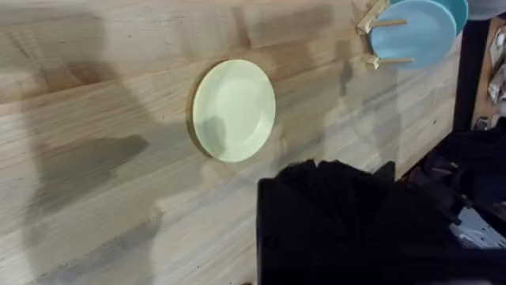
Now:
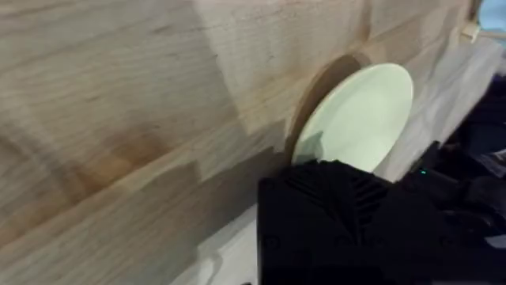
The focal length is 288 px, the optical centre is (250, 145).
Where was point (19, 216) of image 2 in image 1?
[24, 88]
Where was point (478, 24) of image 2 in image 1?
[376, 56]
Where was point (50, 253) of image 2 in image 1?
[35, 115]
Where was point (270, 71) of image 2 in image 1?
[169, 52]
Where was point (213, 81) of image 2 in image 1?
[129, 49]
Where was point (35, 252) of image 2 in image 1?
[28, 111]
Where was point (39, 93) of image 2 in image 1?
[40, 35]
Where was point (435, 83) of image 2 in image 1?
[353, 99]
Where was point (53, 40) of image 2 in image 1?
[48, 15]
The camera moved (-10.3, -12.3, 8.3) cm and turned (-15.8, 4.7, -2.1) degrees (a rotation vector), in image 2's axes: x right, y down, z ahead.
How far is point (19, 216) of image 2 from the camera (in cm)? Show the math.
In image 1: (24, 88)
Lens distortion: small
Without the rotation = (24, 88) rotated by (15.8, -4.7, 2.1) degrees = (-41, -21)
Parallax in y = -21 - 216 = -237 px
Pixels from centre = -21 - 145 = -166 px
Depth = (focal length * move down - pixels from centre * move ahead) / parallax = (288 * (-12.3) - (-166) * 8.3) / (-237) = (-3542.4 - (-1377.8)) / (-237) = -2164.6 / (-237) = 9.1 cm
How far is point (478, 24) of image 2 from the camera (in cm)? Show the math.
In image 1: (376, 56)
Lens distortion: small
Without the rotation = (376, 56) rotated by (15.8, -4.7, 2.1) degrees = (368, -32)
Parallax in x = 368 - 478 = -110 px
Pixels from centre = 368 - 250 = 118 px
Depth = (focal length * move right - pixels from centre * move ahead) / parallax = (288 * (-10.3) - 118 * 8.3) / (-110) = (-2966.4 - 979.4) / (-110) = -3945.8 / (-110) = 35.9 cm
